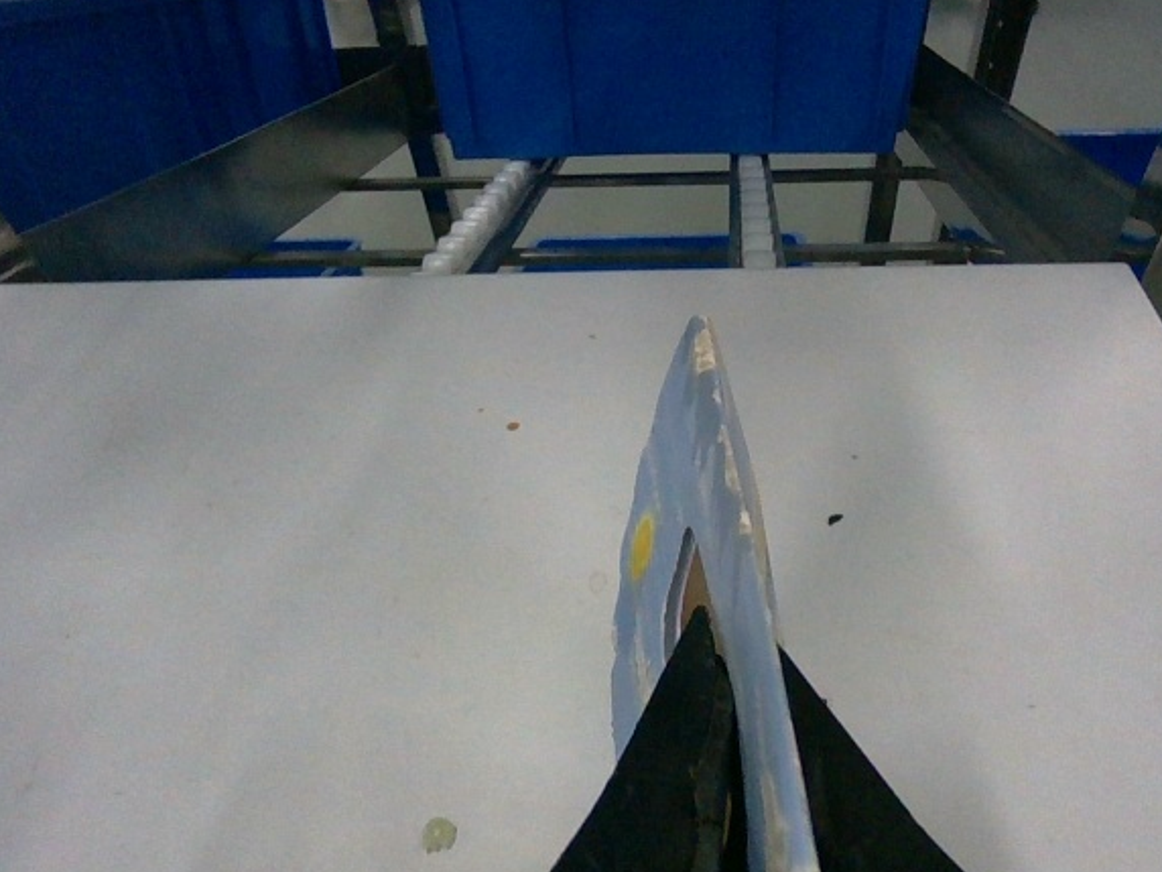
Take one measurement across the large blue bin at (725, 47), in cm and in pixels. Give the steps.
Physical span ≈ 44.9 cm
Endpoints: (431, 53), (918, 44)
Span in the image = √((918 - 431)² + (53 - 44)²) = 487 px
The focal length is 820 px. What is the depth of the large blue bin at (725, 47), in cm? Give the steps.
Distance = focal length · physical span / span in the image = 820 · 44.9 / 487 = 75.6 cm
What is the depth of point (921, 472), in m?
0.30
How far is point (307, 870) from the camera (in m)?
0.21
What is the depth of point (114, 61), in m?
0.68
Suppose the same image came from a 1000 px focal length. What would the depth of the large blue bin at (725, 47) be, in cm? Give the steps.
Distance = focal length · physical span / span in the image = 1000 · 44.9 / 487 = 92.2 cm
